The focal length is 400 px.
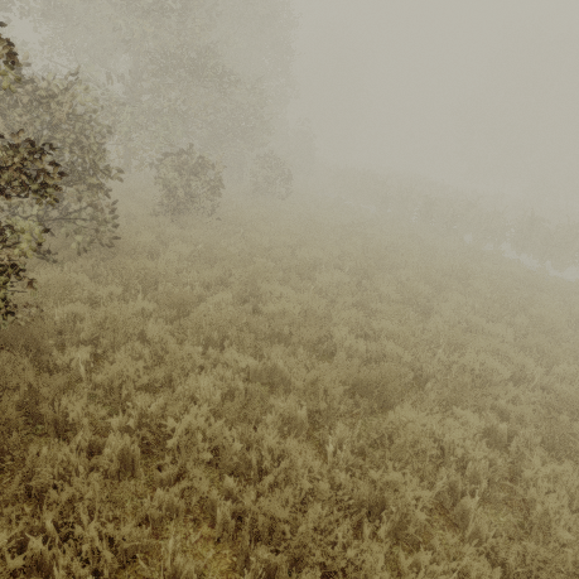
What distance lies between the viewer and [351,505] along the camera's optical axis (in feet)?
12.9

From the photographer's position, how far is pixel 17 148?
11.0 feet

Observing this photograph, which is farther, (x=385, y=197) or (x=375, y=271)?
(x=385, y=197)

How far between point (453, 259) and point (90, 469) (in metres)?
11.9

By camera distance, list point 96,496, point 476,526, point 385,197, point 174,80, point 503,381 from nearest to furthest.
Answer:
point 96,496 < point 476,526 < point 503,381 < point 174,80 < point 385,197

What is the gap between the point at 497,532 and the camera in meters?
3.89

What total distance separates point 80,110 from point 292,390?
13.6 meters

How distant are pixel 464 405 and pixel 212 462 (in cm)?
314

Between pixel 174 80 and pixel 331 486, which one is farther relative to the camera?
pixel 174 80

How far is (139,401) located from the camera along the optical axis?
4.20 m

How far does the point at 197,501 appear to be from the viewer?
3719mm

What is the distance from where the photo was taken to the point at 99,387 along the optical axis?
15.1 feet

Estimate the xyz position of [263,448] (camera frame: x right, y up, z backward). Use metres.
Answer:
(-0.29, -1.61, -4.19)

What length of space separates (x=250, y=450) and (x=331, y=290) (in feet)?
15.8

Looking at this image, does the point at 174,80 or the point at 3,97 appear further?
the point at 174,80

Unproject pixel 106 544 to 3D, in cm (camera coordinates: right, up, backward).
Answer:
(-135, -186, -293)

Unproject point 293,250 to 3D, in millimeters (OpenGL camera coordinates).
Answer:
(55, 1127, -11385)

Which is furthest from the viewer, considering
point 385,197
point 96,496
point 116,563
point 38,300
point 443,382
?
point 385,197

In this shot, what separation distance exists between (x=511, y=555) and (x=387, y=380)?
2.07m

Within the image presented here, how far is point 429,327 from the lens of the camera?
7.89 m
